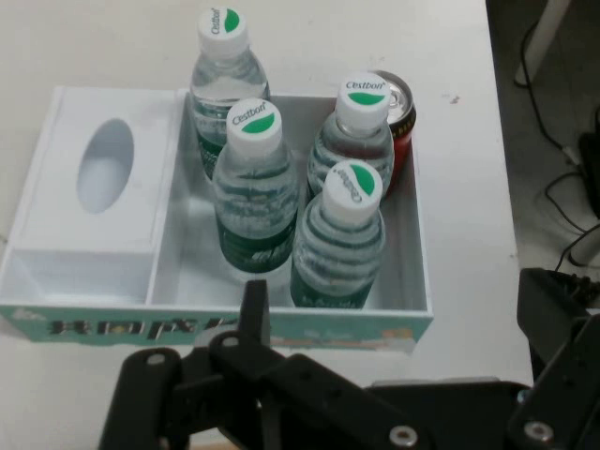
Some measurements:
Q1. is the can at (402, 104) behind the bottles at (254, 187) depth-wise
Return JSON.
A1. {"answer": true}

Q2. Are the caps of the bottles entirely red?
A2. No, they are white and green.

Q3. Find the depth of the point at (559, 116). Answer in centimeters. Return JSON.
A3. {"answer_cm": 130.7}

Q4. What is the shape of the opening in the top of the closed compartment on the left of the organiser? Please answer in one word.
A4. Oval

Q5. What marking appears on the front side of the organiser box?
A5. Large dark lettering is printed across its green front side.

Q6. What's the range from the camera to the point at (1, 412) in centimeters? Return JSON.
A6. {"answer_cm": 41.5}

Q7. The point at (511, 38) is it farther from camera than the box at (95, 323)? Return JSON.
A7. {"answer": true}

